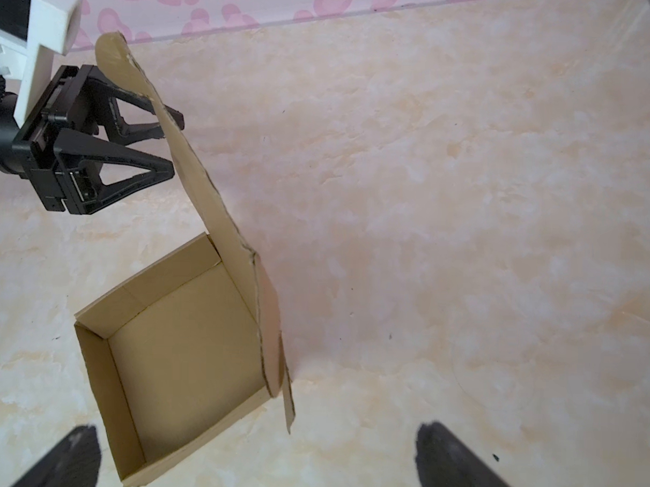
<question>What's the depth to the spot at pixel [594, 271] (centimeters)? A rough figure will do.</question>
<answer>38</answer>
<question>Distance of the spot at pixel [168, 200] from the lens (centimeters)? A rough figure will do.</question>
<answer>43</answer>
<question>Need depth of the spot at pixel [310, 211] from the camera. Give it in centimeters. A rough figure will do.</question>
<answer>41</answer>
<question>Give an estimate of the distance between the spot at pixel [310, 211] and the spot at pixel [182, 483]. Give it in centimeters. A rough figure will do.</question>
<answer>28</answer>
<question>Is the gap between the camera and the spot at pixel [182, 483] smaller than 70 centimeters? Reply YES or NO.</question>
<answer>YES</answer>
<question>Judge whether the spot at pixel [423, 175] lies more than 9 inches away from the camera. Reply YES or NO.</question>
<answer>YES</answer>
